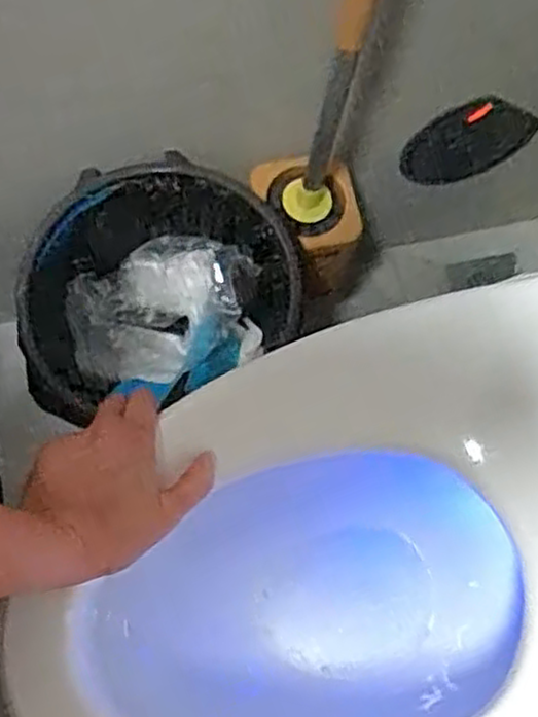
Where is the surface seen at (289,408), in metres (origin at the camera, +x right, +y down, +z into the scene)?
(0.014, 0.037, 0.548)

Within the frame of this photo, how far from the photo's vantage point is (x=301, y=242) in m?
0.762

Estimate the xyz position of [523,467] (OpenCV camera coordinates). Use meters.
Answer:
(0.173, 0.076, 0.534)

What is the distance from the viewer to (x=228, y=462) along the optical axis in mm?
544

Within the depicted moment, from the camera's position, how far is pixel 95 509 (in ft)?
1.551

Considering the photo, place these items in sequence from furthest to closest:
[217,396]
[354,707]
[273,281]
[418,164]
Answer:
[418,164], [273,281], [354,707], [217,396]

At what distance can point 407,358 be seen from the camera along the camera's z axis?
546 millimetres

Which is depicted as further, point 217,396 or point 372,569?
point 372,569

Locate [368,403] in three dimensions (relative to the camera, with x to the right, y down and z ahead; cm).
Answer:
(6.9, 3.4, 54.9)

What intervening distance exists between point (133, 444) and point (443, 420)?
0.215 meters

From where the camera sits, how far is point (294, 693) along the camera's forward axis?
2.122 feet

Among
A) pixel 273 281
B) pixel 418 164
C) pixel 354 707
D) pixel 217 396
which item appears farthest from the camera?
pixel 418 164

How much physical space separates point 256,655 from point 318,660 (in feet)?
0.191

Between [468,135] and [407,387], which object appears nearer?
[407,387]

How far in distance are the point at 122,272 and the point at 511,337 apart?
16.25 inches

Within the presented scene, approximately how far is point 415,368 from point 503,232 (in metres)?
0.574

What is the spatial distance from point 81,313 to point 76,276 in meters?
0.037

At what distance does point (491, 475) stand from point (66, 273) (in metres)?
0.457

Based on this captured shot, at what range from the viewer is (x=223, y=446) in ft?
1.782

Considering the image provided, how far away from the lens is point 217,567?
25.83 inches

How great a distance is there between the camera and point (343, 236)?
2.544 ft

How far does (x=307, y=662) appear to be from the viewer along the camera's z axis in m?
0.663

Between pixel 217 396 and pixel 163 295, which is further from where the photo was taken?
pixel 163 295
